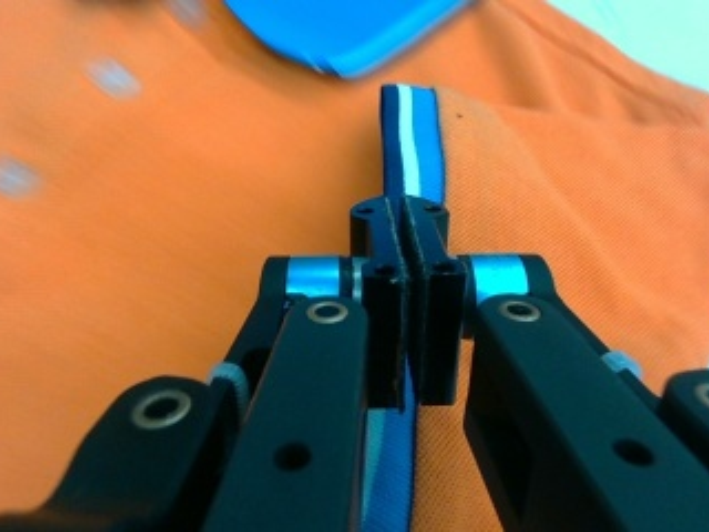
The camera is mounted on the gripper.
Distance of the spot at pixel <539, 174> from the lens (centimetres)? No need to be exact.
15 cm

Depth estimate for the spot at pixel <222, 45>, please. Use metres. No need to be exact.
0.18 m

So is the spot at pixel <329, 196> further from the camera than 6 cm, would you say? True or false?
True

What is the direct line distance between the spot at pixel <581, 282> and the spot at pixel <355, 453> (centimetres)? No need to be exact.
10 cm

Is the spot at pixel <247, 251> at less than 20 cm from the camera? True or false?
True

